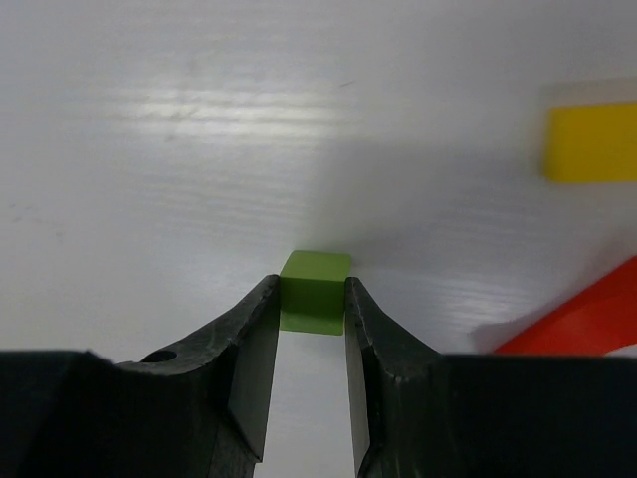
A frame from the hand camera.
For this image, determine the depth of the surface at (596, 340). 15.0 cm
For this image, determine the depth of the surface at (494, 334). 16.7 cm
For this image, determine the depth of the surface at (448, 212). 15.3 cm
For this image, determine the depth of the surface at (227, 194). 16.2 cm
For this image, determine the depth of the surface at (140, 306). 18.6 cm
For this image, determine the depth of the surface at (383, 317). 10.3 cm
